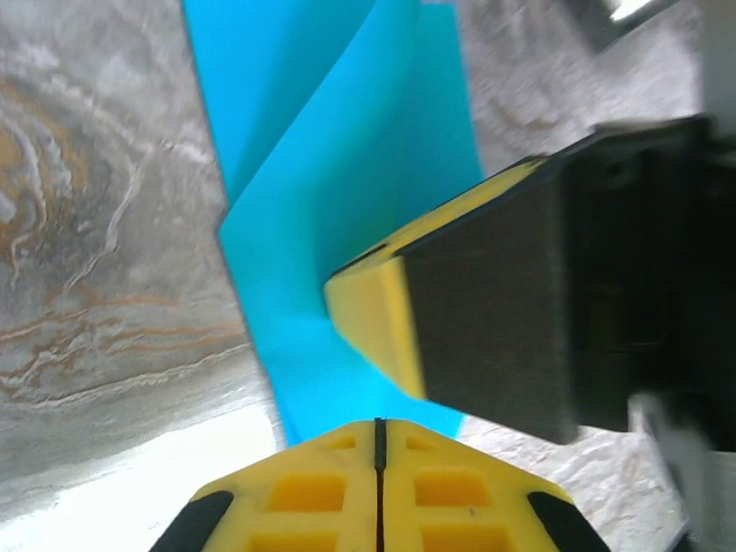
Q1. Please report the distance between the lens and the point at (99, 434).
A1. 0.10 m.

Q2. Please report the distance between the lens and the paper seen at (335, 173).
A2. 0.13 m.

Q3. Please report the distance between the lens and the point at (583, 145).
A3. 0.09 m.

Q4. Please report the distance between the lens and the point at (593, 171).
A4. 0.08 m.

